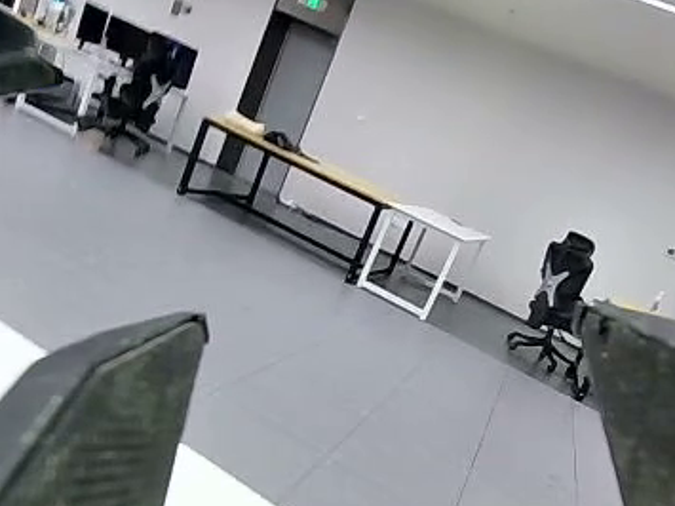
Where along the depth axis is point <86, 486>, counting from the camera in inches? 3in
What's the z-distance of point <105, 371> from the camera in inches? 3in
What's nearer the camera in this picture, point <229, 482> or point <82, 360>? point <82, 360>
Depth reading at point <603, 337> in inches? 3in
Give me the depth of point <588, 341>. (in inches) 4in
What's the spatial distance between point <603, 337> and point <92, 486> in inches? 3in
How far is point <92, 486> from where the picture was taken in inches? 3in
